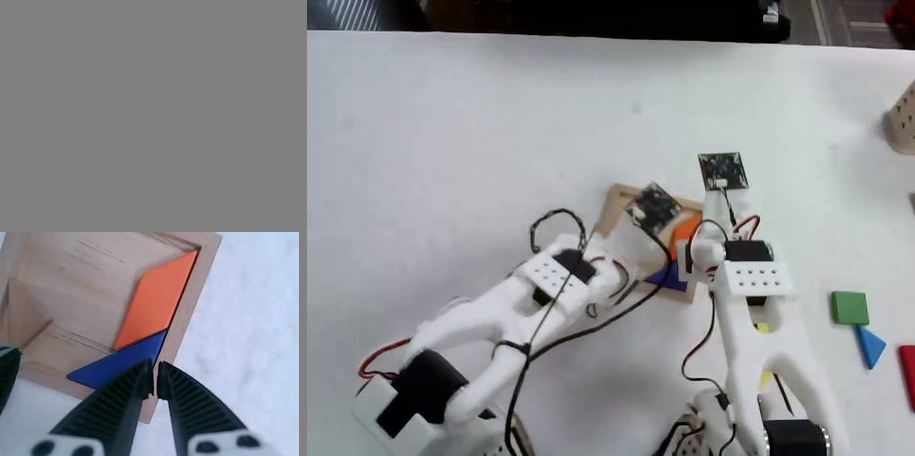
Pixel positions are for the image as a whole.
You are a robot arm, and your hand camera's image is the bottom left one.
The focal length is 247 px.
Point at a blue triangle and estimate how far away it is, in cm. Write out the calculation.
Pixel: (119, 360)
Endpoints: (78, 383), (161, 344)
Size in the image = sqrt((161 - 78)**2 + (383 - 344)**2) = 92 px
Actual size ~ 5.6 cm
Depth = focal length * actual size / size in the image = 247 * 5.6 / 92 = 15.0 cm
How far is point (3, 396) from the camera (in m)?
0.115
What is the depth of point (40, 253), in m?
0.153
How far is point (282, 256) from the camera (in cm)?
15.5
